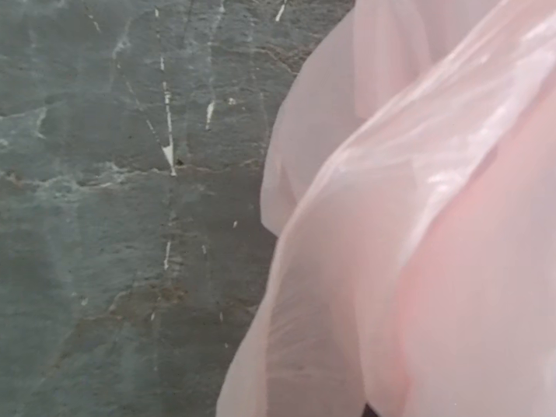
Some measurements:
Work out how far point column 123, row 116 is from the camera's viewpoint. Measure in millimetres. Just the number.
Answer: 127
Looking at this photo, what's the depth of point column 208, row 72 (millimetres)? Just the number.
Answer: 129
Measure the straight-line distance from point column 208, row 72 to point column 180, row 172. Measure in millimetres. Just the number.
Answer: 23
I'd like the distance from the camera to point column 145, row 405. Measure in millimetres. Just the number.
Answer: 128
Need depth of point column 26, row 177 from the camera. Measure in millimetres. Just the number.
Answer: 126
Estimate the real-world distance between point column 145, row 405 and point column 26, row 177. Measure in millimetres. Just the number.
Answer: 51
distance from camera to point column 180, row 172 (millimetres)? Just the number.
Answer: 128
